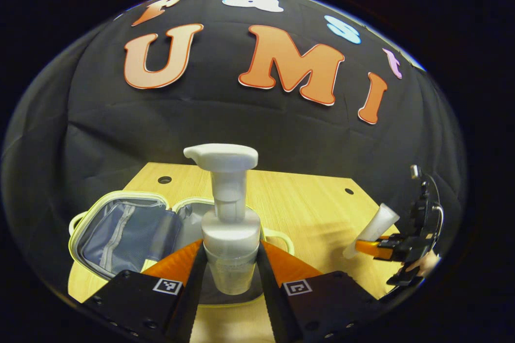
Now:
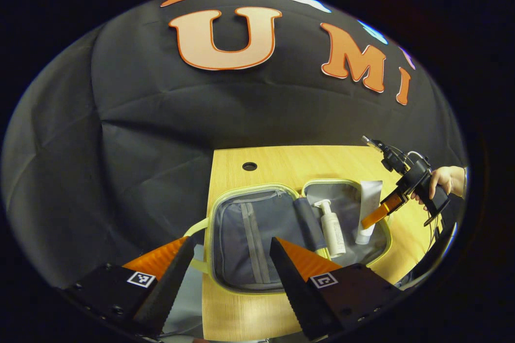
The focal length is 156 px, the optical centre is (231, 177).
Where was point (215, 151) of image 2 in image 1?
[148, 163]
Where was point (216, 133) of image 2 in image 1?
[145, 146]
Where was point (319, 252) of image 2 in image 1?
[145, 262]
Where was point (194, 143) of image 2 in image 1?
[131, 153]
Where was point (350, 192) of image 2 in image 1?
hidden
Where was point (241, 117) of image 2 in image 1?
[163, 132]
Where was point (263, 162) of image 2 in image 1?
[179, 178]
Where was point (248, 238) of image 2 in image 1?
[114, 233]
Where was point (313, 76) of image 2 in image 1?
[232, 89]
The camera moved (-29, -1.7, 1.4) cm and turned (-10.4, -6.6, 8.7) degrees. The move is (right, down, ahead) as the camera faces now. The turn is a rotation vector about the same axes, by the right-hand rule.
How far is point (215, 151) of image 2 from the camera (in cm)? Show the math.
Match in image 1: (148, 163)
Lens distortion: too large to triangulate
Depth ≈ 73.8 cm
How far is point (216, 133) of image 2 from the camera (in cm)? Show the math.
Match in image 1: (145, 146)
Lens distortion: too large to triangulate
Depth ≈ 61.7 cm
